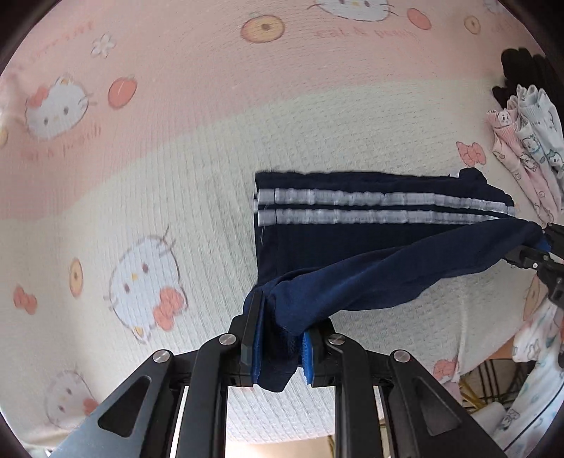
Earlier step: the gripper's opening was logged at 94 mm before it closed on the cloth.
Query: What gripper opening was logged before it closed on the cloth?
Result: 94 mm
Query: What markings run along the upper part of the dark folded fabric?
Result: Two parallel white stripes run along it.
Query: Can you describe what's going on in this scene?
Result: Black robotic grippers are handling a piece of navy fabric with white stripes, which looks partly folded. It lies on a pale surface covered in a cartoon cat print, with more bunched-up fabrics along the right side.
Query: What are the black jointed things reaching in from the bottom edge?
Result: Robot gripper fingers
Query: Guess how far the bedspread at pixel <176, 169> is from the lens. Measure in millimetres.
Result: About 196 mm
